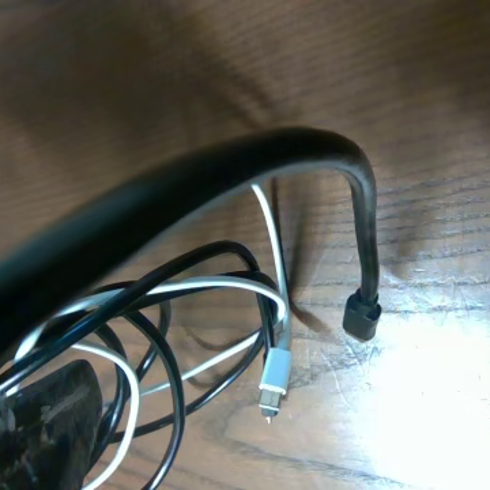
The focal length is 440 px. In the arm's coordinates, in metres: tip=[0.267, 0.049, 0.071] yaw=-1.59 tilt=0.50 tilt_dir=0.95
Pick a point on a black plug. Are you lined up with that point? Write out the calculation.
Black plug: pixel (361, 312)
Spot straight below the gripper: (398, 304)
Error right in the picture ≈ -0.013 m
Error up in the picture ≈ -0.004 m
Picture right, in the arm's axes = (cos(yaw), sin(yaw)) = (cos(-1.59), sin(-1.59)) = (-0.019, -1.000)
Picture up, in the arm's axes = (-sin(yaw), cos(yaw)) = (1.000, -0.019)
Move = error right * picture right + error up * picture up = -0.013 * (-0.019, -1.000) + (-0.004) * (1.000, -0.019) = (-0.004, 0.013) m
Target = tip + move = (0.267, 0.049) + (-0.004, 0.013) = (0.263, 0.062) m
Length of the move = sqrt((-0.004)^2 + 0.013^2) = 0.014 m
Lined up (within 0.02 m)? 0.014 < 0.02, so yes
